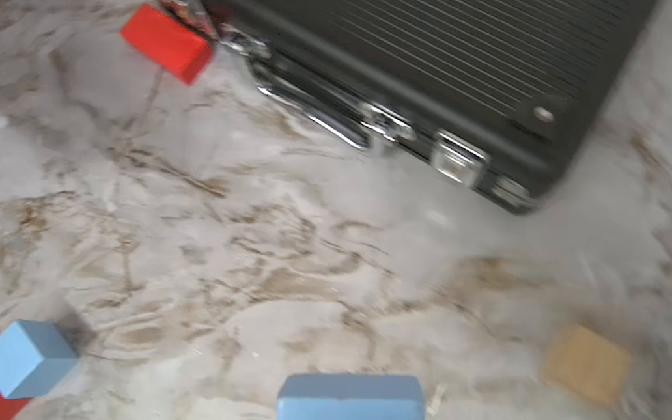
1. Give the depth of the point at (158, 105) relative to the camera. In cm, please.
33
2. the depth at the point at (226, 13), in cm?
28
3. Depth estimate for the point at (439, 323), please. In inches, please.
10
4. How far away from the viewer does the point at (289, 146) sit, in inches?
12
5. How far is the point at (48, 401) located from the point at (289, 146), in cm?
21
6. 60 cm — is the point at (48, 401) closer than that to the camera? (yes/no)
Yes.
